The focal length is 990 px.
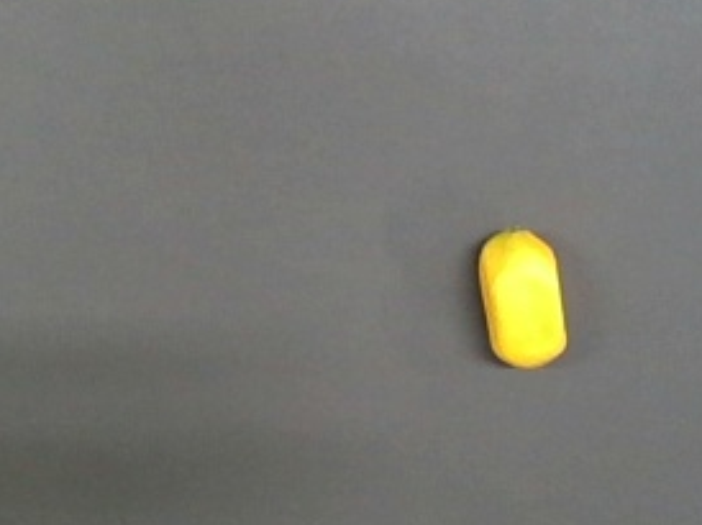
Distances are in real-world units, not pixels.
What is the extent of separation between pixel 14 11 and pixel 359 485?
354 mm

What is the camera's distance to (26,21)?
22.35 inches

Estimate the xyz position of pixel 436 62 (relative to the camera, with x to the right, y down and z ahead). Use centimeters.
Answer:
(5.0, -11.7, 57.5)

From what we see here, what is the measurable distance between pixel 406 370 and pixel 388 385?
15 millimetres

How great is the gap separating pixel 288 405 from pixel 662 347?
0.763 ft

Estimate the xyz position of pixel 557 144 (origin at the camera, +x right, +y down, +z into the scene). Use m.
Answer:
(0.122, -0.070, 0.585)

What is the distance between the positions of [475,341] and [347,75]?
179 mm

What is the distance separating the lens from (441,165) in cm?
58.6

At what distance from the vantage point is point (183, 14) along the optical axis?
22.36 inches

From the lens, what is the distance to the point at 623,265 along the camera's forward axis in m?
0.599

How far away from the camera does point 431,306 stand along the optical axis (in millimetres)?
602

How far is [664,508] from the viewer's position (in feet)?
2.062

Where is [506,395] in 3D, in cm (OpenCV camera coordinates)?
(9.5, 8.2, 61.3)

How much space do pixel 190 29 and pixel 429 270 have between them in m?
0.200

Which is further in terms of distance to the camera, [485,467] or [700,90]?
[485,467]

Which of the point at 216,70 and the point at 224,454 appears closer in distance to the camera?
the point at 216,70

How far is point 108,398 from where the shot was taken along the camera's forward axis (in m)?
0.611

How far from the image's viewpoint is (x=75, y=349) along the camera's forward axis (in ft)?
1.984

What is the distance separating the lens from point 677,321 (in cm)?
60.6

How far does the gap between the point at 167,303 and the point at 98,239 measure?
0.186 ft
